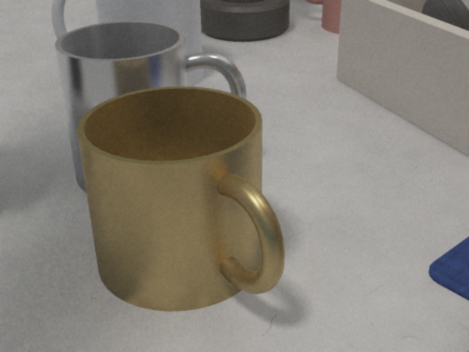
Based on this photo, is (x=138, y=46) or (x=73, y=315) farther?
(x=138, y=46)

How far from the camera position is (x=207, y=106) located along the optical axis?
33.8 centimetres

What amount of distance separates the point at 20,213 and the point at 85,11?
0.444m

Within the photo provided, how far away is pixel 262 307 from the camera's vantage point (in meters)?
0.305

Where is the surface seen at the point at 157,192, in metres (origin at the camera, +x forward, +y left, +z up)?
(0.272, 0.033, -0.007)

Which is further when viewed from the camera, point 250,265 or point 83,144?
point 250,265

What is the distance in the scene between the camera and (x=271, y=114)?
49.7 centimetres

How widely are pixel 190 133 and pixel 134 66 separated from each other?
0.156 feet

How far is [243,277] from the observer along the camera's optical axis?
0.287 metres

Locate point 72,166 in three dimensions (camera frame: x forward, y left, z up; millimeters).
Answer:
(430, 108, 7)

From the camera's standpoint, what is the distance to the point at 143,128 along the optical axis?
1.126ft

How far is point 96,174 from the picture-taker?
0.926ft

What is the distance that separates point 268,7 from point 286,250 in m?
0.362

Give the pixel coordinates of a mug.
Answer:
[179, 205]

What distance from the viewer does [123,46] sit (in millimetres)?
416

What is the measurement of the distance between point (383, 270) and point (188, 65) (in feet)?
0.539

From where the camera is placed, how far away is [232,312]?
0.994ft
